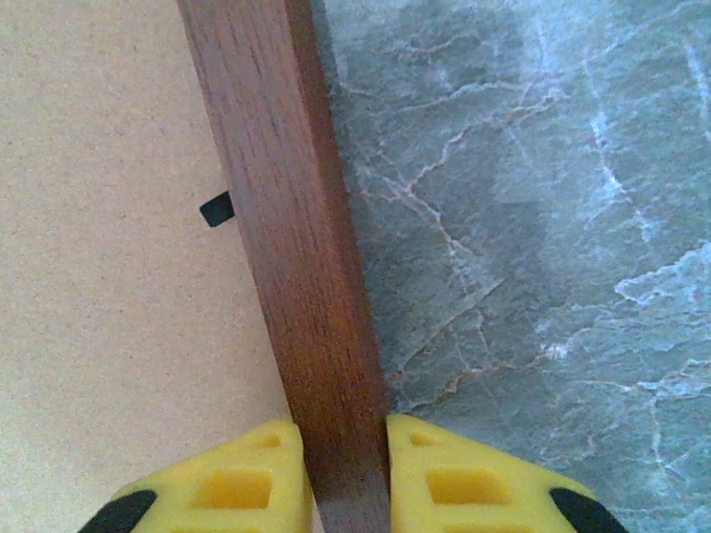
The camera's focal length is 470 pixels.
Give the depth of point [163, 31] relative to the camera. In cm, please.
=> Depth: 7.8 centimeters.
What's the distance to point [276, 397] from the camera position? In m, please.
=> Maybe 0.102 meters.
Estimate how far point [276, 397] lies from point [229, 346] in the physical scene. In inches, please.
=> I get 0.6 inches.
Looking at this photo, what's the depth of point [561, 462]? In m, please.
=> 0.098 meters.
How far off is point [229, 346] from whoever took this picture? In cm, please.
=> Estimated at 9.9 centimeters.
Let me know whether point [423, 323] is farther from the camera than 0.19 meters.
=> no
